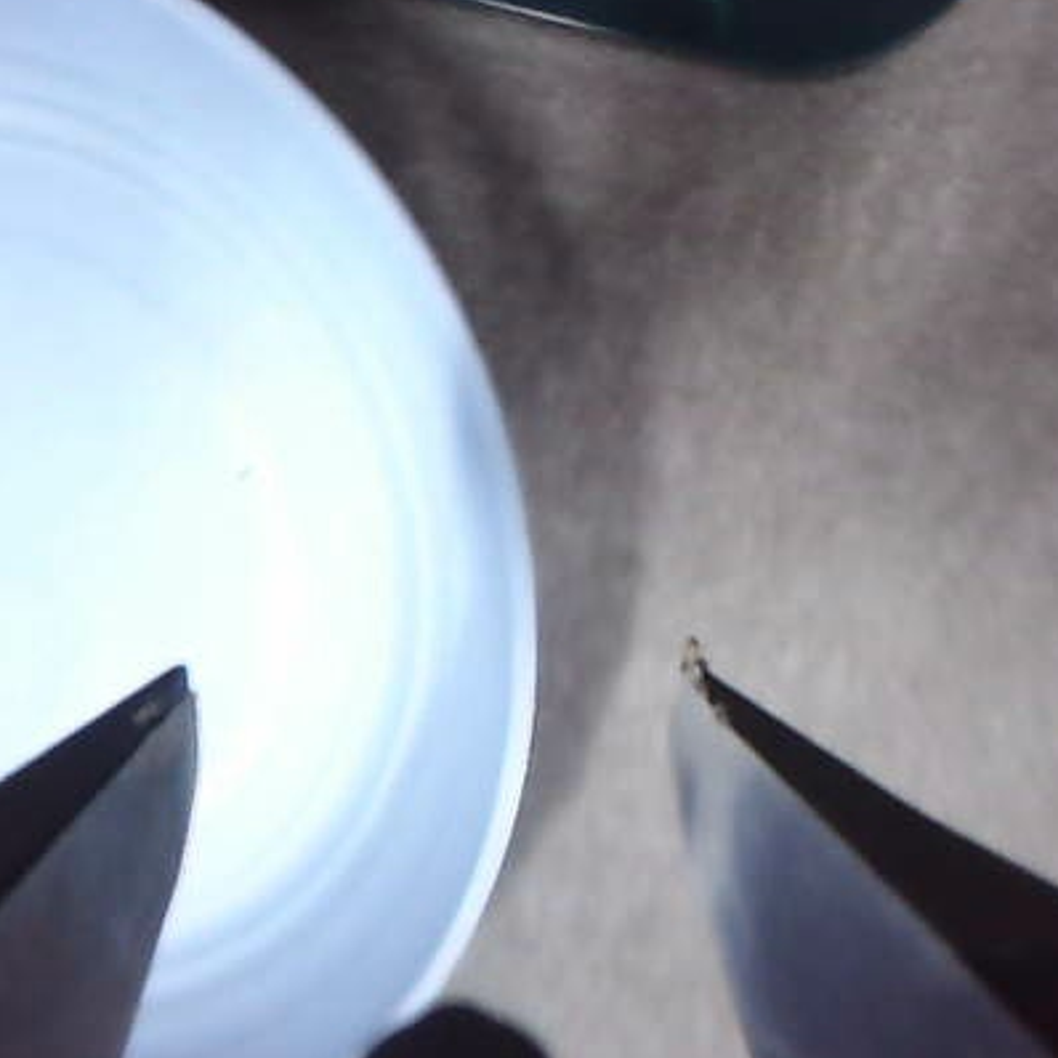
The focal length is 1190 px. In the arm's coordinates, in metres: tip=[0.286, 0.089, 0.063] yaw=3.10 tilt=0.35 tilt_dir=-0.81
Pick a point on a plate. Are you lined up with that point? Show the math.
Plate: pixel (22, 365)
Going straight down, the gripper lands at: (512, 604)
Error right in the picture ~ -0.083 m
Error up in the picture ~ 0.033 m
Picture right, in the arm's axes = (cos(yaw), sin(yaw)) = (cos(3.10), sin(3.10)) = (-0.999, 0.042)
Picture up, in the arm's axes = (-sin(yaw), cos(yaw)) = (-0.042, -0.999)
Move = error right * picture right + error up * picture up = -0.083 * (-0.999, 0.042) + 0.033 * (-0.042, -0.999) = (0.082, -0.036) m
Goal = tip + move = (0.286, 0.089) + (0.082, -0.036) = (0.368, 0.053) m
Length of the move = sqrt(0.082**2 + (-0.036)**2) = 0.090 m
Lined up (within 0.02 m)? 0.090 >= 0.02, so no
